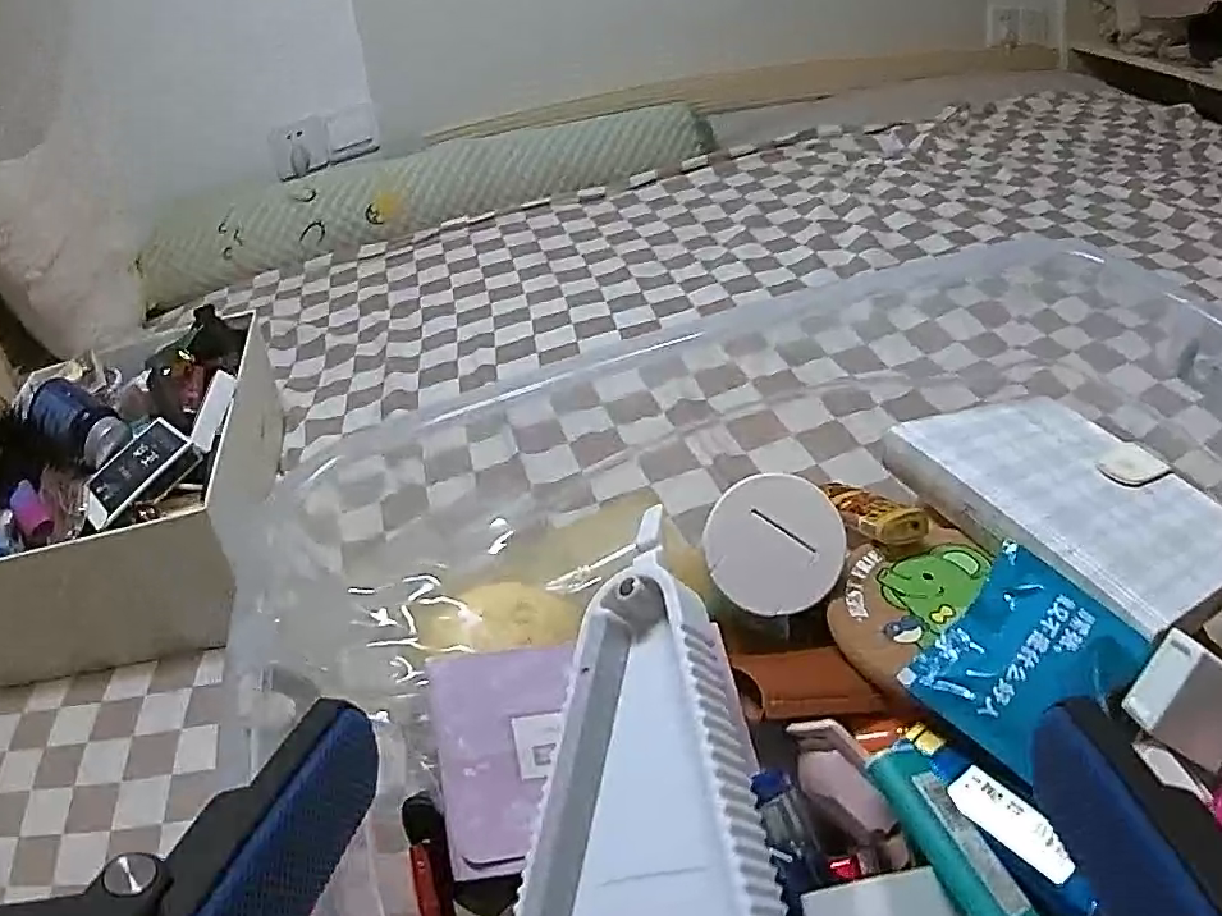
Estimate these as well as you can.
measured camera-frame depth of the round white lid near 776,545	26.7 centimetres.
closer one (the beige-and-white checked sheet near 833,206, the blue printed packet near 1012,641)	The blue printed packet.
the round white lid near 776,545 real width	4.9 centimetres.
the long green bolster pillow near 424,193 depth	103.4 centimetres.
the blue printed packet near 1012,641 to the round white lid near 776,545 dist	8.6 centimetres.
